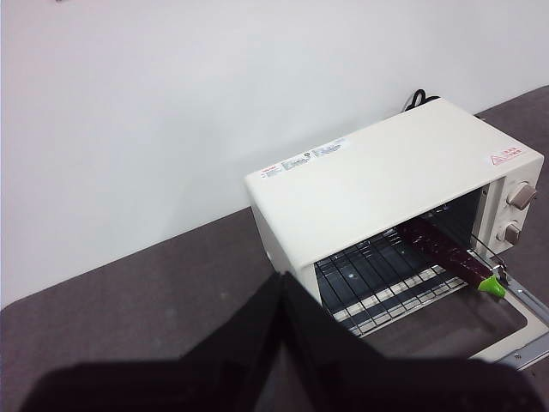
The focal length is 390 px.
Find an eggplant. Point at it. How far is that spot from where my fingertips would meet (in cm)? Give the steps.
Where the fingertips would meet: pixel (284, 300), depth: about 12.3 cm
Eggplant: pixel (416, 231), depth: about 56.8 cm
Ahead = object depth - fingertip depth = 56.8 - 12.3 = 44.5 cm
Right of the fingertips: about 19.6 cm
Down from the fingertips: about 0.6 cm
Distance = sqrt(ahead^2 + right^2 + down^2) = sqrt(44.5^2 + 19.6^2 + 0.6^2) = 48.6 cm
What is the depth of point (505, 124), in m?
0.902
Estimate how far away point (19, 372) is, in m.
0.658
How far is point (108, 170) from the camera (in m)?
0.701
